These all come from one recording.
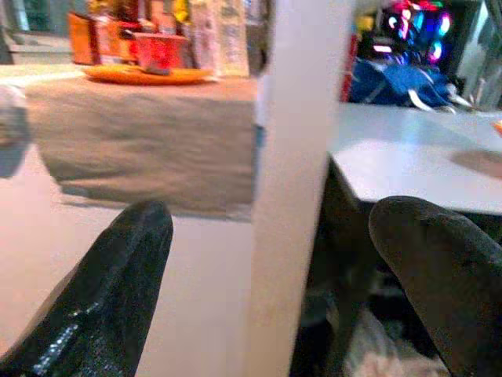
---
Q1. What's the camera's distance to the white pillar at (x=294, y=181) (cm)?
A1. ~46.2 cm

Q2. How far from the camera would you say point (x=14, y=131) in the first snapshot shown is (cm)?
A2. ~47.3 cm

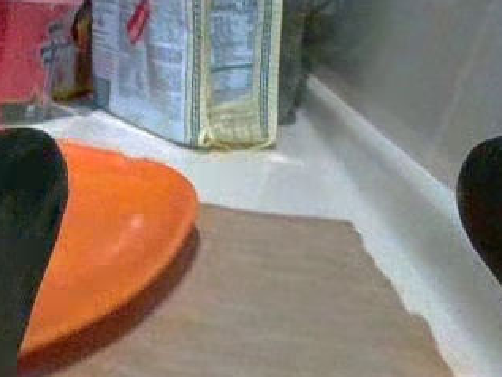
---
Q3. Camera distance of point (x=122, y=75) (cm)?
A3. ~44.1 cm

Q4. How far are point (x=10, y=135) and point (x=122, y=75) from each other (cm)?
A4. ~36.3 cm

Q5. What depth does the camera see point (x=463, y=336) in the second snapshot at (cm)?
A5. ~21.5 cm

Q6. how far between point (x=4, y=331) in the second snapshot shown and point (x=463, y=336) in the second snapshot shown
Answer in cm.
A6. ~17.1 cm

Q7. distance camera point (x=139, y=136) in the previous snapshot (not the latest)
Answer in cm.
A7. ~45.0 cm

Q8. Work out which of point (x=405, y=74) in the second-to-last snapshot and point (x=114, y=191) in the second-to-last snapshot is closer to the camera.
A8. point (x=114, y=191) in the second-to-last snapshot

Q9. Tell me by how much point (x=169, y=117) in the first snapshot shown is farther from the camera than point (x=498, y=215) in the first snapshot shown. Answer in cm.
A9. ~8.9 cm

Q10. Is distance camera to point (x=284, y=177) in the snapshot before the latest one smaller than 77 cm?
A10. yes

